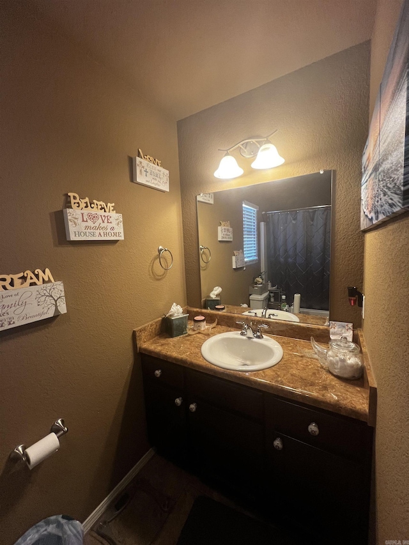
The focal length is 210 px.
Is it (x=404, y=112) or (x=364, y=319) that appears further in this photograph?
(x=364, y=319)

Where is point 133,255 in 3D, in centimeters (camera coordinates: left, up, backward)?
(46, 11, -133)

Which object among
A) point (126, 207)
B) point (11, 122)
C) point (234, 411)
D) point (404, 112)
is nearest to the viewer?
point (404, 112)

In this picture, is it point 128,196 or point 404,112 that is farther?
point 128,196

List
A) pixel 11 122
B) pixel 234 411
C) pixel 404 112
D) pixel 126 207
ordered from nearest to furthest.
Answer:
pixel 404 112, pixel 11 122, pixel 234 411, pixel 126 207

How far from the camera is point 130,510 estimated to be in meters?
1.20

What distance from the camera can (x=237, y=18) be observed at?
36.8 inches

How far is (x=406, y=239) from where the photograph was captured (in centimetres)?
47

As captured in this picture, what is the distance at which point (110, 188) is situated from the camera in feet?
3.87

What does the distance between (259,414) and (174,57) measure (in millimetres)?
1885

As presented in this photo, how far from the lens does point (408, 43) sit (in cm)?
39

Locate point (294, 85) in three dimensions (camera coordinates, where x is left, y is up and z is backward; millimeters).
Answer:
(-536, 1115, -1235)

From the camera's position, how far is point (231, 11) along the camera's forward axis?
0.90 m

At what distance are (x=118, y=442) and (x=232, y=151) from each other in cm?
206

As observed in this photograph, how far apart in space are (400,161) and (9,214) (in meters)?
1.24

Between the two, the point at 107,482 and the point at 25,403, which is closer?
the point at 25,403

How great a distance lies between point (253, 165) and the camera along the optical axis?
1.35 m

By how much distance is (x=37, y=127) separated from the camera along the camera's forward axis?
2.92ft

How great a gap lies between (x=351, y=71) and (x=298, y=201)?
68 cm

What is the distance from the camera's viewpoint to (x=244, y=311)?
160 centimetres

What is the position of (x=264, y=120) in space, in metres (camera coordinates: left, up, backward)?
(-0.39, 0.99, -1.35)

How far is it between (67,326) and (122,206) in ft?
2.38

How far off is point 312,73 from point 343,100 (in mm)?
251
